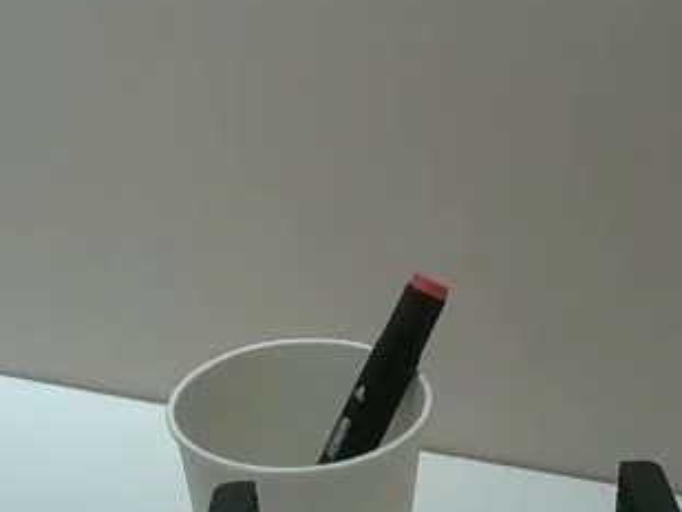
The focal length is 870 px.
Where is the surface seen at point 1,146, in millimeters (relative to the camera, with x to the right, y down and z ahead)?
(-183, -59, 486)

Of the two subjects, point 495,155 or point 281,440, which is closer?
point 281,440

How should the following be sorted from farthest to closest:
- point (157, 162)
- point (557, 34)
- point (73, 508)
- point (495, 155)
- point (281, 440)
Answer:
point (157, 162) > point (73, 508) > point (495, 155) > point (557, 34) > point (281, 440)

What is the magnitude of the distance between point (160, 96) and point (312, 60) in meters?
0.085

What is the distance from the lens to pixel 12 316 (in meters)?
0.527

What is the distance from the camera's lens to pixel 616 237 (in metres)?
0.382

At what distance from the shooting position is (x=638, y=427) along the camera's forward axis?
0.411 meters

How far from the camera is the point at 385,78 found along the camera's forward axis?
396mm

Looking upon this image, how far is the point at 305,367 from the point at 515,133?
0.142 m

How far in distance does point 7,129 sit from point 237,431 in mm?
249

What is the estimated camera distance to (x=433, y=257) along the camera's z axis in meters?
0.419

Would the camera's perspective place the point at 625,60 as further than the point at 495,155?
No

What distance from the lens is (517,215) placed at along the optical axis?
396mm

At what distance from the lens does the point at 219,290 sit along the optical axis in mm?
470

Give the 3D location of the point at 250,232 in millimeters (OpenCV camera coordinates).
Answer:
(-45, -12, 451)

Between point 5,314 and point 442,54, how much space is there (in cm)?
30.8

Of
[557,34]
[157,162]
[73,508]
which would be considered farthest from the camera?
[157,162]

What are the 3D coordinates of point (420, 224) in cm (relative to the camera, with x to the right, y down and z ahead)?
(3.9, -1.5, 41.5)

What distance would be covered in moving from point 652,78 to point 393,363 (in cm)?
16.6

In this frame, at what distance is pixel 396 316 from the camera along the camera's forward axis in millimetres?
304

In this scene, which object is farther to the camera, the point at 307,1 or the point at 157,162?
the point at 157,162

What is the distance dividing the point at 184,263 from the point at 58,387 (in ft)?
0.410

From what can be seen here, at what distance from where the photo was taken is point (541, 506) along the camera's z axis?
0.410 m
